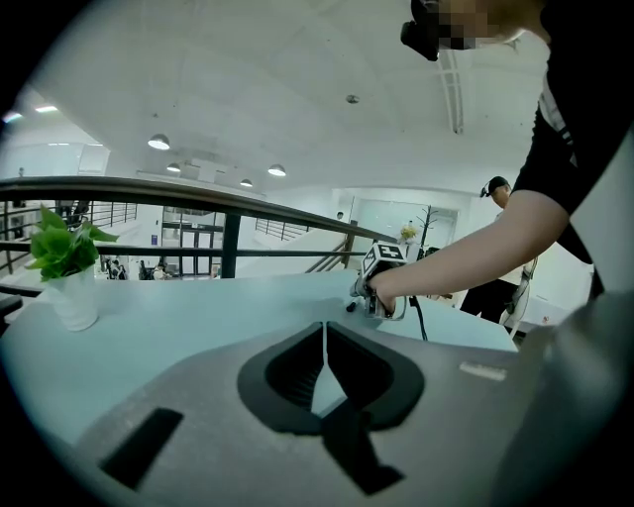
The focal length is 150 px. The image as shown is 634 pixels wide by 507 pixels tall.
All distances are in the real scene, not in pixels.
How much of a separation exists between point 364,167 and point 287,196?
3.118 meters

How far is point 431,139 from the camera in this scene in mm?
2191

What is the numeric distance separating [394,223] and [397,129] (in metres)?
2.769

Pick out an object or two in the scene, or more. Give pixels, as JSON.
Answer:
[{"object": "white pot", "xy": [75, 297]}]

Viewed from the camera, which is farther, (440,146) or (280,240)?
(280,240)

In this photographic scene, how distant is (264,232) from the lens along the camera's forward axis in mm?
6179

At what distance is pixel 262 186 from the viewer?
5.610 m

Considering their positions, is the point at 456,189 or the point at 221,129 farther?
the point at 221,129

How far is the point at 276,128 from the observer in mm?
3267

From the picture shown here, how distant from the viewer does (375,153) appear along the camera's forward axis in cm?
296.3

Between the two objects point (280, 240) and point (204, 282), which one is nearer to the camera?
point (204, 282)

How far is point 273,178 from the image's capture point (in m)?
5.435

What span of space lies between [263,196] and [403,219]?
17.654ft

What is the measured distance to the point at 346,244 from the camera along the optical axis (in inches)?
142.34

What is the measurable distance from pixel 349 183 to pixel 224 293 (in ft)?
12.113

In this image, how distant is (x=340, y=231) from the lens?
3.479 ft

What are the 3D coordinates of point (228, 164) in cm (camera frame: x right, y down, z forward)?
(-343.4, -314.8, 456.0)

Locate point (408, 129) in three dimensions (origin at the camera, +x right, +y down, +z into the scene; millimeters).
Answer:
(1882, -2624, 2442)
